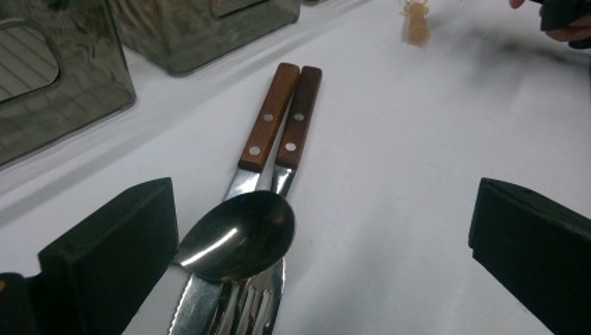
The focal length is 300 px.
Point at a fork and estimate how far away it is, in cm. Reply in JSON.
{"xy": [251, 300], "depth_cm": 11.8}
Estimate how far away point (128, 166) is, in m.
0.159
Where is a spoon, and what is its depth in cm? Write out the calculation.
Location: (237, 240)
Endpoints: (190, 271), (288, 206)
Size in the image = √((288 - 190)² + (271 - 206)²) = 118 px
Real size ≈ 4.8 cm
Depth = focal length · real size / size in the image = 300 · 4.8 / 118 = 12.2 cm
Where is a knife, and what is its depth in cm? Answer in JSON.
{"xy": [198, 303], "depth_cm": 11.6}
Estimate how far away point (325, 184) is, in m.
0.169
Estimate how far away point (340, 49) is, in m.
0.272
